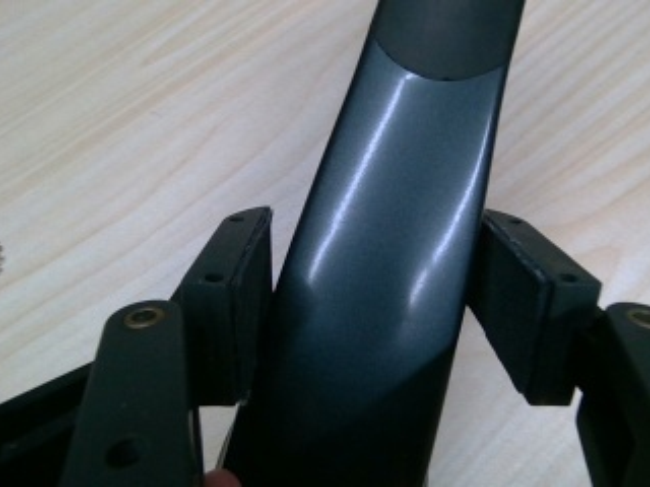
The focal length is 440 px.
Comparing the spot at pixel (291, 169) with the stapler at (391, 264), the object at greater depth is the spot at pixel (291, 169).
The camera sees the spot at pixel (543, 181) at a depth of 16.7 centimetres.
Comparing the spot at pixel (106, 287) with the spot at pixel (49, 104), the object at greater depth is the spot at pixel (49, 104).
